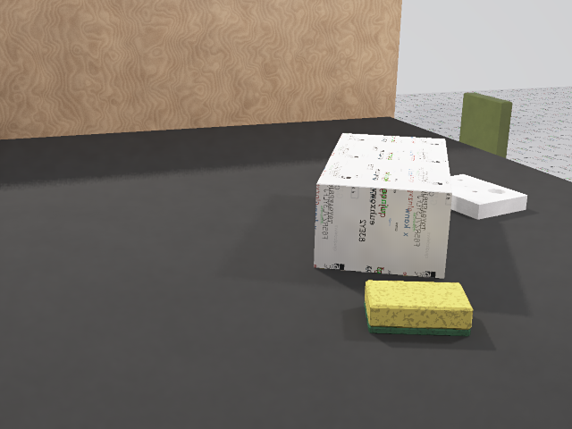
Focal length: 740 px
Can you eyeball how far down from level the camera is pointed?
18 degrees
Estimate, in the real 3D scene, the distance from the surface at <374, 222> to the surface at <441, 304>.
5.4 inches
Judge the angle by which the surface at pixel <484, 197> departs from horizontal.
1 degree
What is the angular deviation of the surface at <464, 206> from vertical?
0 degrees
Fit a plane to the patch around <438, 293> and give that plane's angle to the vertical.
90 degrees
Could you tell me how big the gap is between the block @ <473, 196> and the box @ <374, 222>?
0.2 inches
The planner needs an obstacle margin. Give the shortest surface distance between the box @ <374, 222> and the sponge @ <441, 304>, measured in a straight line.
2.7 inches
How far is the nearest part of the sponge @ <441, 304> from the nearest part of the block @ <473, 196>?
10.8 inches
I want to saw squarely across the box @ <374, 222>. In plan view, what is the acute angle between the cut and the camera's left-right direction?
10 degrees
